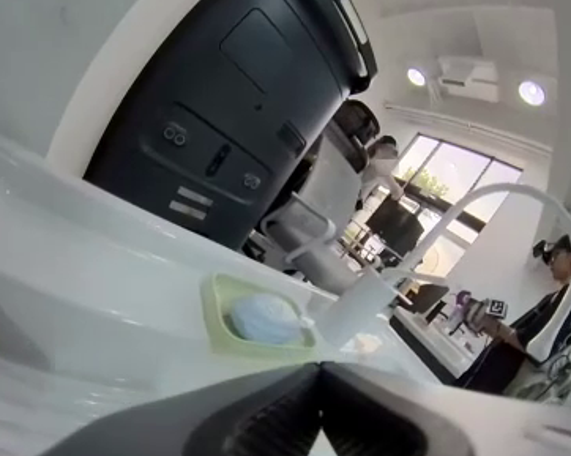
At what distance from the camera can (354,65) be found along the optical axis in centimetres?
58.9

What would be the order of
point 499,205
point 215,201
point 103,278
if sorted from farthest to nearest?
point 499,205 > point 215,201 > point 103,278

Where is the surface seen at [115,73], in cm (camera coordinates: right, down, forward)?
(-20.8, -19.0, 23.7)

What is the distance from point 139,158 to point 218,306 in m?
0.406

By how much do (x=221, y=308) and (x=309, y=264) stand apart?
722 millimetres

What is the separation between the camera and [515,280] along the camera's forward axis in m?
3.120

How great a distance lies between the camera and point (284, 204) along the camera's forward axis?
105.8 cm

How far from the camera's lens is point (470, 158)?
15.788 ft

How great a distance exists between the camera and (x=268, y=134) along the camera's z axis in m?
0.586

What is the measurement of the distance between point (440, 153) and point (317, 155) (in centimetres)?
613.2

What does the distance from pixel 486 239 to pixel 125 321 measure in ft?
18.171

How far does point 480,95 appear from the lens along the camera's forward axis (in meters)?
4.196

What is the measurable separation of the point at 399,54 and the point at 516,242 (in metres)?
5.212

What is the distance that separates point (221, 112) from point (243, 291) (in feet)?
1.334

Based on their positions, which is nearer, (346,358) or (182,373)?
(182,373)

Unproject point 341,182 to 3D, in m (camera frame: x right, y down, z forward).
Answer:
(0.294, -0.247, 1.237)

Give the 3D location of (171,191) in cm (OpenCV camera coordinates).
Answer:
(-25.8, -8.4, 51.9)

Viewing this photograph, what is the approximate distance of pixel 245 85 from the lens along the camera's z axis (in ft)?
1.579

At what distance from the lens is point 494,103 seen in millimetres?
4063

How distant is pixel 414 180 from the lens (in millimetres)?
5771

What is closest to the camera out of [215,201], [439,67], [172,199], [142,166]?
[142,166]

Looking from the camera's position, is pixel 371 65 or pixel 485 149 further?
pixel 485 149

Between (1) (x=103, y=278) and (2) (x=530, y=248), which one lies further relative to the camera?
(2) (x=530, y=248)
